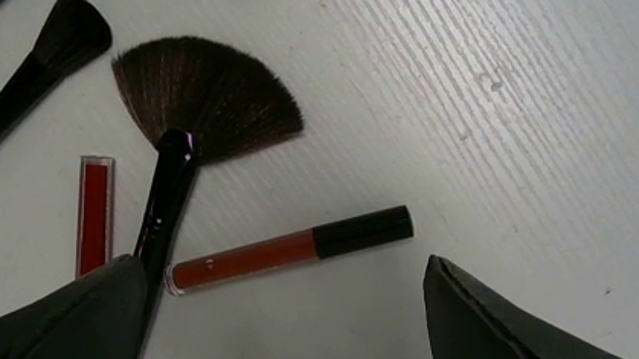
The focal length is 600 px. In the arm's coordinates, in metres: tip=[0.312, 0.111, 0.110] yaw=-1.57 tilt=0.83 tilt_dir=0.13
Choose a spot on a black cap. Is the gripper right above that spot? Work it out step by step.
Black cap: pixel (385, 226)
Spot straight below the gripper: (323, 232)
Gap right in the image ≈ 0.024 m
Gap up in the image ≈ 0.002 m
Image right, in the arm's axes = (cos(yaw), sin(yaw)) = (cos(-1.57), sin(-1.57)) = (0.001, -1.000)
Image up, in the arm's axes = (-sin(yaw), cos(yaw)) = (1.000, 0.001)
Move = gap right * image right + gap up * image up = 0.024 * (0.001, -1.000) + 0.002 * (1.000, 0.001) = (0.002, -0.024) m
Goal = tip + move = (0.312, 0.111) + (0.002, -0.024) = (0.314, 0.087) m
Distance to move = sqrt(0.002^2 + (-0.024)^2) = 0.024 m
Lined up (within 0.02 m)? 0.024 >= 0.02, so no
